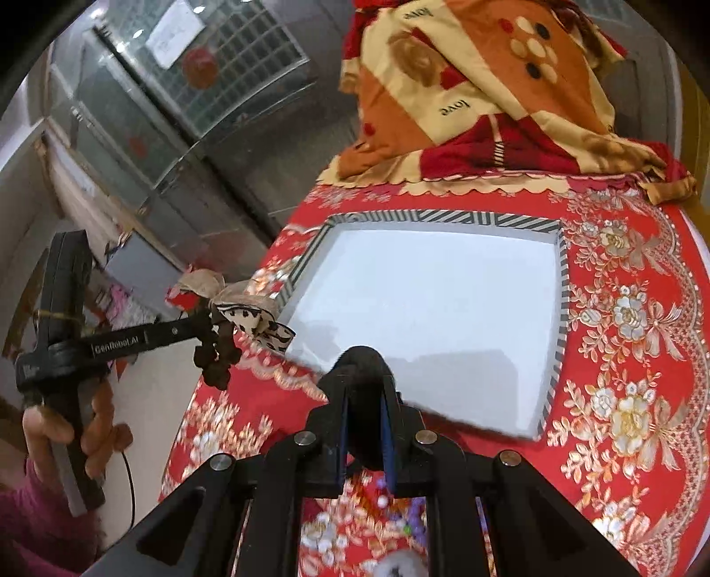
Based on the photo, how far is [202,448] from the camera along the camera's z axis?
1.065 ft

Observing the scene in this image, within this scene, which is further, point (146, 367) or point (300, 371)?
point (146, 367)

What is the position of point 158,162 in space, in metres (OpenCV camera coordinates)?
(-1.020, -0.777, 0.954)

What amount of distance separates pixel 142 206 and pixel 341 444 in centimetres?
235.7

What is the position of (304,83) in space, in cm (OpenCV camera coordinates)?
(-15.2, -65.1, 55.4)

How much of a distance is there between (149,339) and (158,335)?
1.1 centimetres

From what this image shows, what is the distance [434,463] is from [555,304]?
0.779 feet

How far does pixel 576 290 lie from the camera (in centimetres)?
21.9

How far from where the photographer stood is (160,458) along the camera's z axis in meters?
1.47

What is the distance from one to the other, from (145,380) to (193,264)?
1328mm

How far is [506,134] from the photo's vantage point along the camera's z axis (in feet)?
1.15

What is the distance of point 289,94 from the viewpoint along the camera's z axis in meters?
0.60

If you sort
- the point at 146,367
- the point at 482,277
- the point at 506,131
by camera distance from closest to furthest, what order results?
the point at 482,277
the point at 506,131
the point at 146,367

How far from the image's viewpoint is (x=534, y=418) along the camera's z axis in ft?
0.59

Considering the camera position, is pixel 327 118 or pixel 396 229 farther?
pixel 327 118

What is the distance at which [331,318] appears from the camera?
34.1 centimetres

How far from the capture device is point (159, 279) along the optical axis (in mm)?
2226

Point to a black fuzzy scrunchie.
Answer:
(362, 364)
